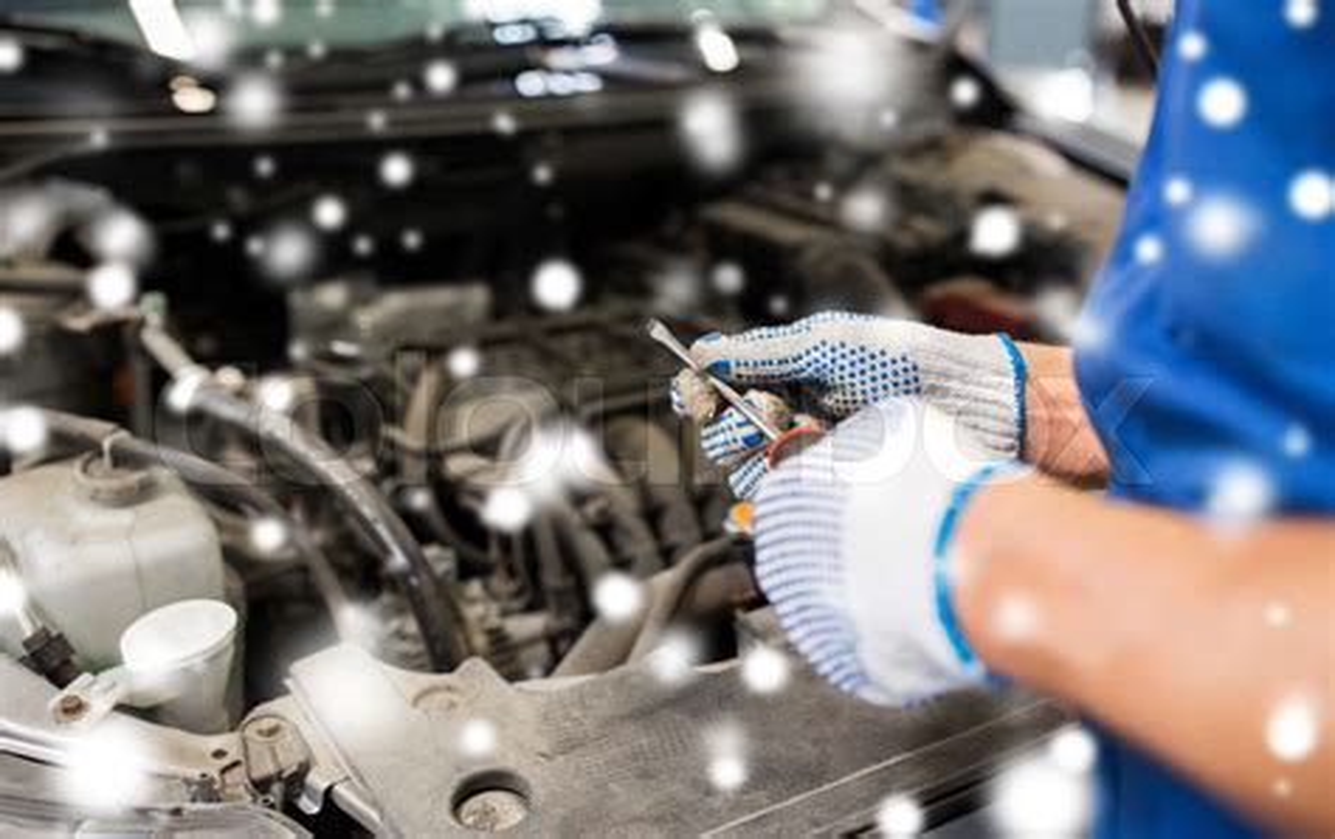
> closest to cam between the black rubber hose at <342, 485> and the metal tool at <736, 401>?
The metal tool.
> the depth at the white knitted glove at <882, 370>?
1032 mm.
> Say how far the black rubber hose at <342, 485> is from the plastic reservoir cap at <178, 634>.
162 mm.
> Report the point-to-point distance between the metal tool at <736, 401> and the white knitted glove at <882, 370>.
85 mm.
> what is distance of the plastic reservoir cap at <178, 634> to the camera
1051 mm.
